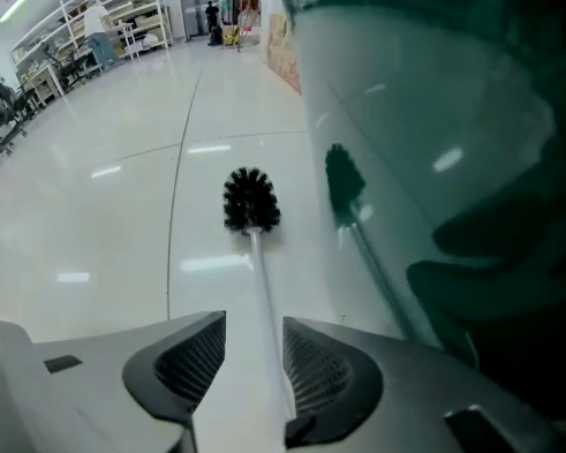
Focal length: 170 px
Query: Estimate how far the point at (248, 125) lies from the point at (255, 284) in the physical scene.
Result: approx. 37.8 cm
Query: Depth ordering question: the point at (174, 146) in front of the point at (244, 279) relative to the camera? Reply YES or NO.
Result: NO
Query: Of the point at (235, 301) and the point at (248, 125), which has the smaller depth?
Result: the point at (235, 301)
